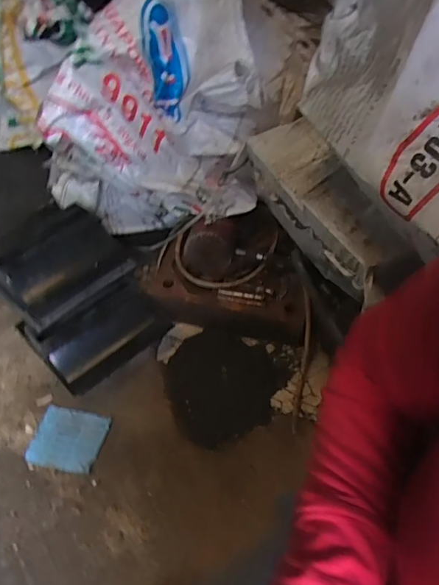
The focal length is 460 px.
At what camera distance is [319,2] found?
105.3 cm

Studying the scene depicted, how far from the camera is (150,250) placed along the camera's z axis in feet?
3.93

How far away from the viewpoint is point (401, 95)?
51.4cm

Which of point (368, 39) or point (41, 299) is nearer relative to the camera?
point (368, 39)

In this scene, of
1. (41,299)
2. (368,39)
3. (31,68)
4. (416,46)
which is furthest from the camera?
(31,68)

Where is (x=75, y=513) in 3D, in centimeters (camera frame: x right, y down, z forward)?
(-26.2, 41.0, 85.1)

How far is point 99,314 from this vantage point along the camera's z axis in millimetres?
991

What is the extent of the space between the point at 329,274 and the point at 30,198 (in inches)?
41.72

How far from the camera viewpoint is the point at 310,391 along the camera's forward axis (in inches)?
37.58

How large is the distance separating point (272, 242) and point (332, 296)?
0.23 metres

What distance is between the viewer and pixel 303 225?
2.863ft

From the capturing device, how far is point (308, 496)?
30.5cm

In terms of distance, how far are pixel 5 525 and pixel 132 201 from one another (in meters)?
0.78

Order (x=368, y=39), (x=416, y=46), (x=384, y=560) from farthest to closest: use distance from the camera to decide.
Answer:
1. (x=368, y=39)
2. (x=416, y=46)
3. (x=384, y=560)

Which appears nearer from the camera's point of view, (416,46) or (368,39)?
(416,46)

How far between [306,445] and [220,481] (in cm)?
17.9

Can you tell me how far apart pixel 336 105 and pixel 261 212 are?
1.708 ft

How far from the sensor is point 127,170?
101.2 cm

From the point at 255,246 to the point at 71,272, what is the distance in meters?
0.42

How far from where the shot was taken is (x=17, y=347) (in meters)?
1.10

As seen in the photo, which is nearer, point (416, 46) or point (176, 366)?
point (416, 46)

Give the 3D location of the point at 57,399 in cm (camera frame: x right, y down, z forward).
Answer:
(-33.5, 22.7, 99.2)

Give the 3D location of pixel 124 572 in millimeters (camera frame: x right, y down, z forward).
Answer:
(-164, 487, 783)
